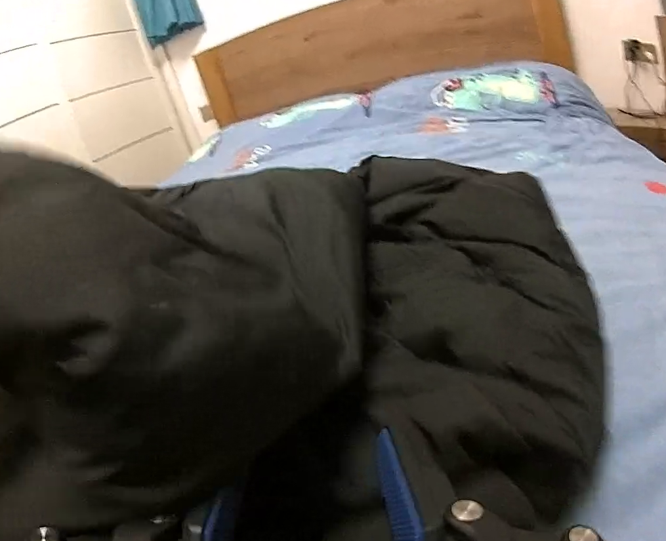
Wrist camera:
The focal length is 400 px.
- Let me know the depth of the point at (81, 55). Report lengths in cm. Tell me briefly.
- 131 cm.
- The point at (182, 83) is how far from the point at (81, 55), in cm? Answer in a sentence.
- The distance is about 60 cm.
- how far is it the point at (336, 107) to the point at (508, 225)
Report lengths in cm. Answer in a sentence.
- The distance is about 105 cm.
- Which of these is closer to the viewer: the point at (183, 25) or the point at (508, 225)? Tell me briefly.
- the point at (508, 225)
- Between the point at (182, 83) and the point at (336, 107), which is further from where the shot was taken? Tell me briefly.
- The point at (182, 83), by depth.
